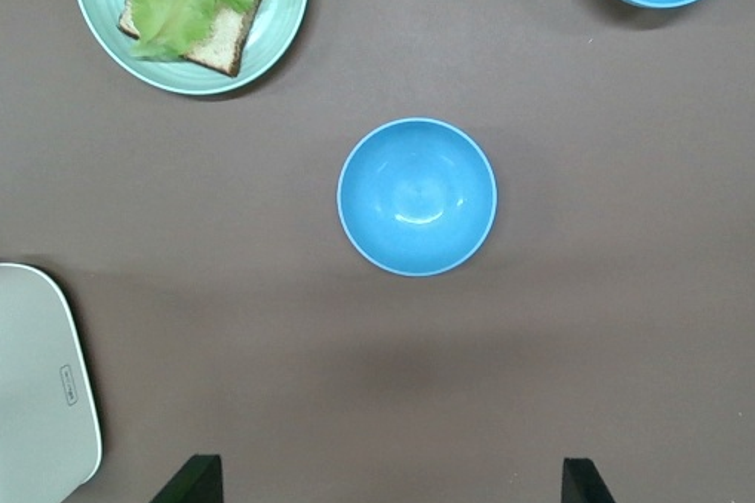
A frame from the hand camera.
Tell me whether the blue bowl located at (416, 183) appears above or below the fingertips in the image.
above
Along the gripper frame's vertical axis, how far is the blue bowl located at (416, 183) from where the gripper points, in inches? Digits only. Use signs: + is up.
3.7
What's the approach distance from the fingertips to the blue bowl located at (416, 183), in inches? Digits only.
14.4
